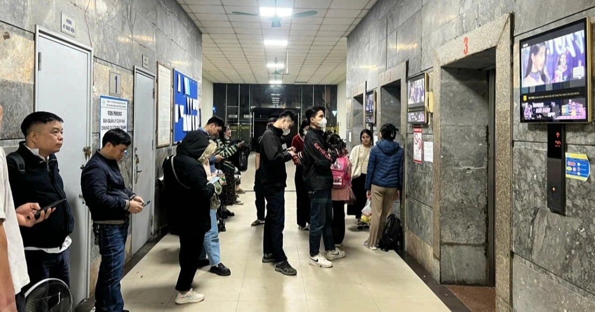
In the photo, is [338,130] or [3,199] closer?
[3,199]

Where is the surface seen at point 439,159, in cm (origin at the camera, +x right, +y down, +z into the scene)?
(127, 3, 344)

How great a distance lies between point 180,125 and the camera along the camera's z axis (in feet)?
19.2

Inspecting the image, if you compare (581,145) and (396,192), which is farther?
(396,192)

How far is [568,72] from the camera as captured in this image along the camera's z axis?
6.27ft

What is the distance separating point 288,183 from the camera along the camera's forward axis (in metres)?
10.0

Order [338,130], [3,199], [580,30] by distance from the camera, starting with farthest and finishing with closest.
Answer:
[338,130]
[580,30]
[3,199]

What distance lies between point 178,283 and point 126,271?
105 cm

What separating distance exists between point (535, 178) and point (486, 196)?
121 centimetres

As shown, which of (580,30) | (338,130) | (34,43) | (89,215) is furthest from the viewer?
(338,130)

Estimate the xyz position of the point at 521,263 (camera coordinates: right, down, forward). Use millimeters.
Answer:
(1391, 670, 2375)

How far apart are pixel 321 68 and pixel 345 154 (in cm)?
823

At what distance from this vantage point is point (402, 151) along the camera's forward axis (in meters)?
4.35

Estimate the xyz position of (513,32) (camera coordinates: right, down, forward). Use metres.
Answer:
(1.37, -0.78, 2.42)

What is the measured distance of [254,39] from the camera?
824 centimetres

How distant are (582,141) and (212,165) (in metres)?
3.63

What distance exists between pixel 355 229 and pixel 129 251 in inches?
115

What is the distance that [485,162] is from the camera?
133 inches

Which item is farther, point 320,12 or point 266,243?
point 320,12

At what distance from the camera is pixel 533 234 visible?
7.40ft

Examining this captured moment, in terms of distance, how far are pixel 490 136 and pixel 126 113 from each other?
11.3ft

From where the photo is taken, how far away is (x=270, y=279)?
3.52 m

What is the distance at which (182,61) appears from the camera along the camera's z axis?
6.08 m
